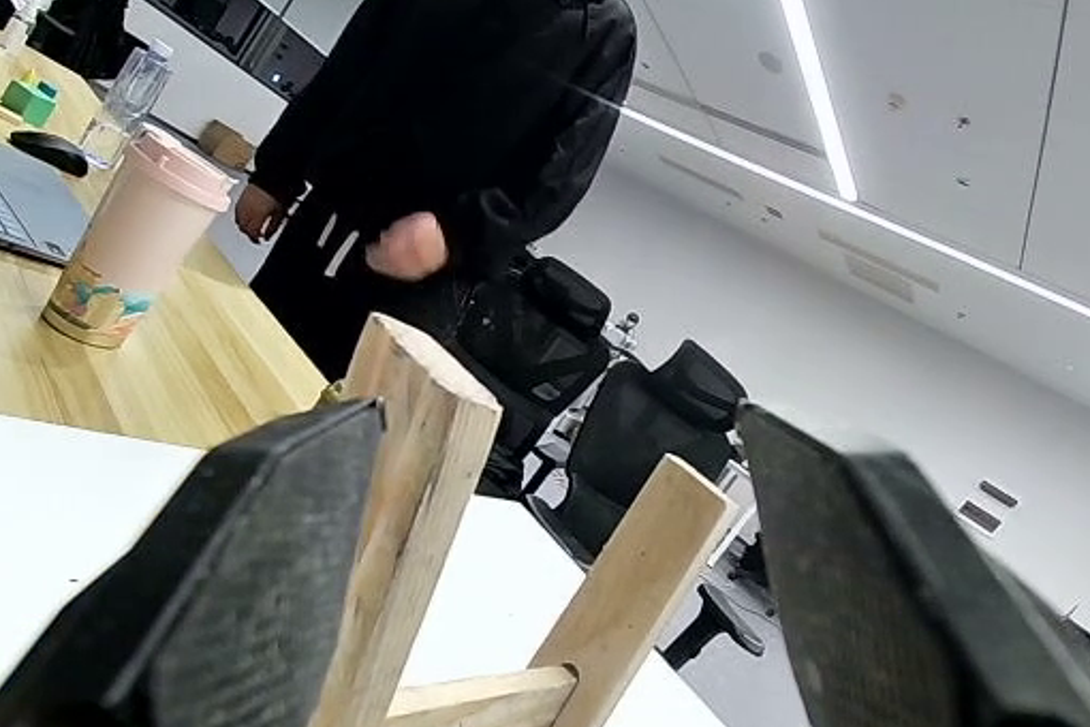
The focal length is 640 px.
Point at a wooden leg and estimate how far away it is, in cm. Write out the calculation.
Location: (657, 552)
Edges: (551, 635), (628, 685)
Apparent size = √((628 − 551)² + (685 − 635)²) = 92 px
Physical size ≈ 3.5 cm
Distance = focal length × physical size ÷ apparent size = 640 × 3.5 ÷ 92 = 24.3 cm
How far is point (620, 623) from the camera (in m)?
0.255
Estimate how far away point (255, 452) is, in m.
0.069
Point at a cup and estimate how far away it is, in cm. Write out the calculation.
Location: (167, 193)
Edges: (69, 335), (193, 153)
Apparent size = √((193 − 69)² + (335 − 153)²) = 220 px
Physical size ≈ 19.3 cm
Distance = focal length × physical size ÷ apparent size = 640 × 19.3 ÷ 220 = 56.1 cm
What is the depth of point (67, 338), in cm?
56.2
